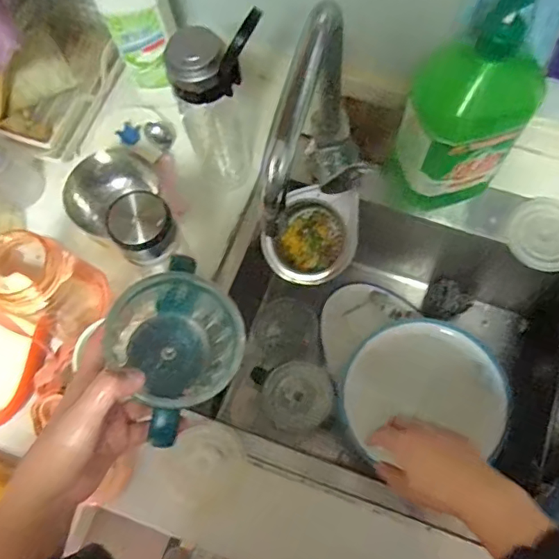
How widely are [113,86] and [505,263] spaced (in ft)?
2.21

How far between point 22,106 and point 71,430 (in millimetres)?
608

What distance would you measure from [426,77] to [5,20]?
1.529ft

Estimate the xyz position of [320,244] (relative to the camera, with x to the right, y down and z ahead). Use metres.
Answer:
(0.063, -0.052, 0.779)

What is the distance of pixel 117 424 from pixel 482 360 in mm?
556

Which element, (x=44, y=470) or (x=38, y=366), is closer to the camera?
(x=44, y=470)

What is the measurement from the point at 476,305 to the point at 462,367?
0.15m

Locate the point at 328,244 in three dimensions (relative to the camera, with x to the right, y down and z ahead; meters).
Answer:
(0.076, -0.052, 0.779)

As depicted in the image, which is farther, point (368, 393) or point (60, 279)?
point (368, 393)

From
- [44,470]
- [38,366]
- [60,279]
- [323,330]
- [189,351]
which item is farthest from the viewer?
[323,330]

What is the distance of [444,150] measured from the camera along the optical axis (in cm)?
57.2

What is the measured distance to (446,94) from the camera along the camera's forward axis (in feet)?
1.78

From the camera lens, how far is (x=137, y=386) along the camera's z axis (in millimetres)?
346

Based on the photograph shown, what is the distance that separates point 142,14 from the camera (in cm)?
63.8

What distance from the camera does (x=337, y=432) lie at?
779 millimetres

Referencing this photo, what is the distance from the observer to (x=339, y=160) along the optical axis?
642 mm

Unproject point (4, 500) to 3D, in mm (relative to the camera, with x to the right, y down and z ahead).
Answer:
(-172, 139, 319)

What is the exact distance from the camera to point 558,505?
551mm

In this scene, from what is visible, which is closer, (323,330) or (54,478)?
(54,478)

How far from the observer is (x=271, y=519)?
0.81m

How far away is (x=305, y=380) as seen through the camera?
0.75m

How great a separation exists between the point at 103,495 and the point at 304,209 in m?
0.47

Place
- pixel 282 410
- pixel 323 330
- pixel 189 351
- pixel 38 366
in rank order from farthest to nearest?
pixel 323 330 → pixel 282 410 → pixel 38 366 → pixel 189 351
